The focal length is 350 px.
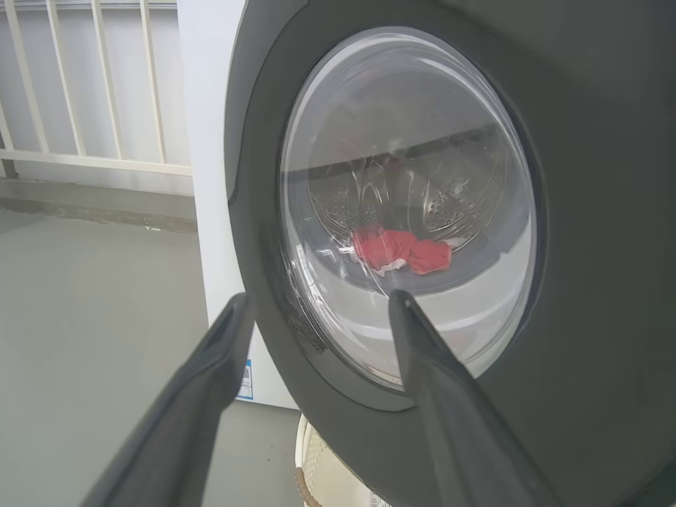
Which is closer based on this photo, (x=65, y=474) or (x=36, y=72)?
(x=65, y=474)

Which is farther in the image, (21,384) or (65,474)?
(21,384)

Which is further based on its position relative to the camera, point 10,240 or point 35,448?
point 10,240

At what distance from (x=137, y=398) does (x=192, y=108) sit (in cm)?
57.9

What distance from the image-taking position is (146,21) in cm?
115.8

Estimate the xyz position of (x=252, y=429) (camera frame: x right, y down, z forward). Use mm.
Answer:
(-167, 342, 637)

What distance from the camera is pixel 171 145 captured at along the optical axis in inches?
53.16

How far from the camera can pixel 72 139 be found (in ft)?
4.44

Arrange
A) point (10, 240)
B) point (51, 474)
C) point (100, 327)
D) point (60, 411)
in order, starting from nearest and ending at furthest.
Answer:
1. point (51, 474)
2. point (60, 411)
3. point (100, 327)
4. point (10, 240)

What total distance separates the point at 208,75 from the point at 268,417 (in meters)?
0.60

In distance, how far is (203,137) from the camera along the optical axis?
446mm

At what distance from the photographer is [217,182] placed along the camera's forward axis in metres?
0.47

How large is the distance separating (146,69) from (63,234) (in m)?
0.73

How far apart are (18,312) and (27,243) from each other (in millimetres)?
537

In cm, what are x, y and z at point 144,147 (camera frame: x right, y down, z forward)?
(-78.0, -42.6, 135.5)

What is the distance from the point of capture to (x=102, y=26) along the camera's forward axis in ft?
3.89

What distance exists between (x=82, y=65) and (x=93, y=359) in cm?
115.2

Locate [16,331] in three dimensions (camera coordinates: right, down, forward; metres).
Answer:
(-0.815, 0.196, 0.793)

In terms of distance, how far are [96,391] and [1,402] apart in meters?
0.18

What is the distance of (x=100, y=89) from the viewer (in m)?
1.27

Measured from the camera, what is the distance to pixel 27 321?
32.72 inches

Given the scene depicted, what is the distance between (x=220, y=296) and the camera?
551 mm

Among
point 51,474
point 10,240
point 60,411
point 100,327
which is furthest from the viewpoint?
point 10,240
